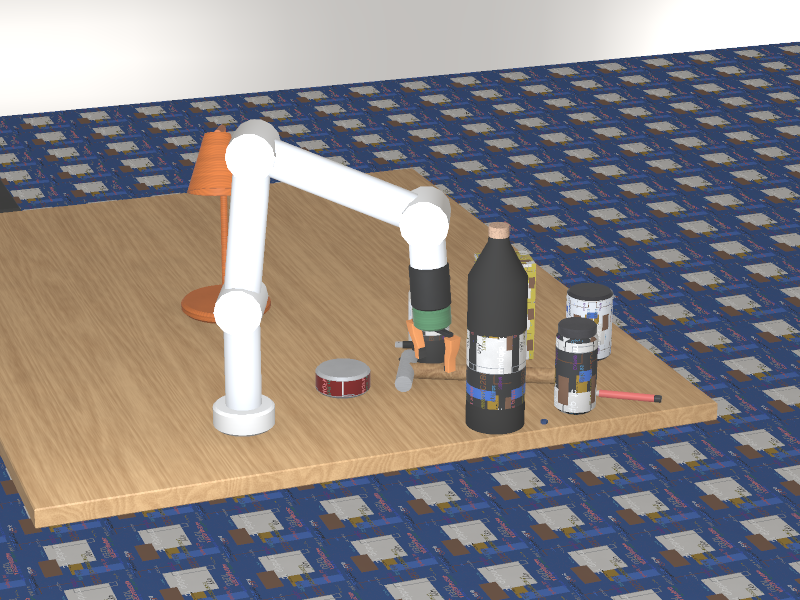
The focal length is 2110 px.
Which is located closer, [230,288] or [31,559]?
[230,288]

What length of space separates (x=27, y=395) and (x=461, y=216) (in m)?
1.11

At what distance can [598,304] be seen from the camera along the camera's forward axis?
3.34 meters

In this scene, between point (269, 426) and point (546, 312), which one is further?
point (546, 312)

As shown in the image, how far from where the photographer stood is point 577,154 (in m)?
7.09

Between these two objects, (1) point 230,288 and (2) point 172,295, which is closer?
(1) point 230,288

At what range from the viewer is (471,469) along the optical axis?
477.9cm

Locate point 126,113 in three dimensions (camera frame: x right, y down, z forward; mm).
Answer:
(-977, -666, 7540)

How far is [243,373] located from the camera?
121.36 inches

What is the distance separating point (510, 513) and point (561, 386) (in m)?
1.44

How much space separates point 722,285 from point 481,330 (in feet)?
9.69

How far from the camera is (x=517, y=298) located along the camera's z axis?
9.993 feet

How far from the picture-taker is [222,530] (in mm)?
4491

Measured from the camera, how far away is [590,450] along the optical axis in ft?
16.00

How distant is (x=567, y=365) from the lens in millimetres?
3150

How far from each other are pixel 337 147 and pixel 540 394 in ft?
13.06

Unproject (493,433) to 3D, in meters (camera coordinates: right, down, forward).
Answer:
(0.138, 0.197, 3.112)
